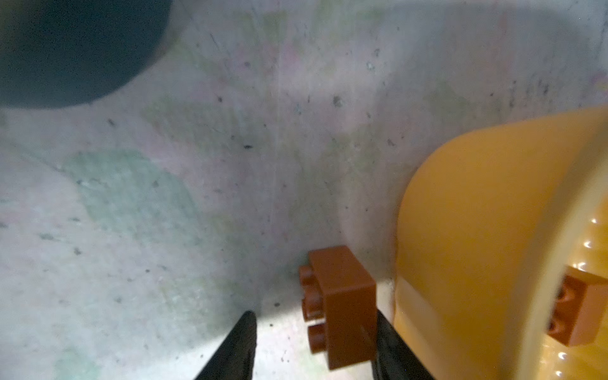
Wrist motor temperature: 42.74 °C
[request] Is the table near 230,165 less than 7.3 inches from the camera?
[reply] Yep.
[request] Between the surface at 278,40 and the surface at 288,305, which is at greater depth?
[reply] The surface at 288,305.
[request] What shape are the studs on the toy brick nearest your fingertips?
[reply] The studs are short and cylindrical.
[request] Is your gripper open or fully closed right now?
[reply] Partly open
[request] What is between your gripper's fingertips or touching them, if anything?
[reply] A reddish-brown toy brick
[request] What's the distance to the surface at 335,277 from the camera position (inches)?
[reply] 3.2 inches.
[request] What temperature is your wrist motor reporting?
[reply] My wrist motor is reporting 42.74 °C.
